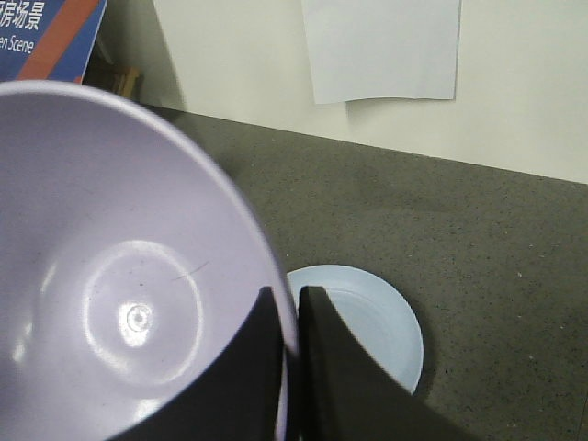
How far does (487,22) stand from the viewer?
0.58 meters

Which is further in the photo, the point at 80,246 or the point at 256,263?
the point at 80,246

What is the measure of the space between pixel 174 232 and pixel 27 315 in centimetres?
6.1

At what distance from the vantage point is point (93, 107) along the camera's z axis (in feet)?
0.41

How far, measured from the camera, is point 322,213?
0.71 m

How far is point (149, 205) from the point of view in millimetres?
156

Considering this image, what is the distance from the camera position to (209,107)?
101.4 cm

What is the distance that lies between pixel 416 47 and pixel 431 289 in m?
0.33

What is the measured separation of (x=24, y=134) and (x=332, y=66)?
59.6 centimetres

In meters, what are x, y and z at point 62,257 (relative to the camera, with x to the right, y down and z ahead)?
(-0.084, 0.019, 0.166)

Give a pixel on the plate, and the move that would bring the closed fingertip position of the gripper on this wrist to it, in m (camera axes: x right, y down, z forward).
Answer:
[386,325], offset (0.108, 0.110, 0.402)

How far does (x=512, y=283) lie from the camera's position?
54.3 cm

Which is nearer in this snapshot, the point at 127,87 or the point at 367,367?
the point at 367,367

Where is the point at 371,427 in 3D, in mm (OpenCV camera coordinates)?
(11, 30, 60)

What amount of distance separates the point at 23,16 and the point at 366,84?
0.75 metres

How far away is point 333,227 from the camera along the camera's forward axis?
2.220 ft

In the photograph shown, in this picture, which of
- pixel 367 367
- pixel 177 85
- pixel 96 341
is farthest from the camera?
pixel 177 85

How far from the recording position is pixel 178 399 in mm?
68
